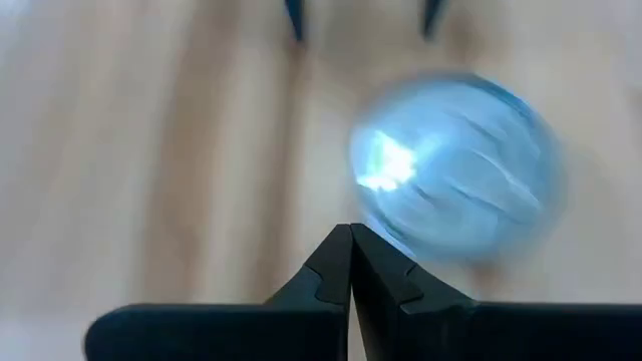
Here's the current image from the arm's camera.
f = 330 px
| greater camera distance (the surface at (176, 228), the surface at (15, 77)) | the surface at (15, 77) |
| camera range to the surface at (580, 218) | 6.2 in |
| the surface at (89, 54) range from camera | 8.2 in |
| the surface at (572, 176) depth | 6.4 in |
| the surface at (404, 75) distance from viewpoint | 7.4 in |
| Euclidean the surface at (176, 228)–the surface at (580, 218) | 8.0 in |
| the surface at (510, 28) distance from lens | 7.6 in |
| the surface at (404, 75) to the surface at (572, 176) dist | 4.0 in |
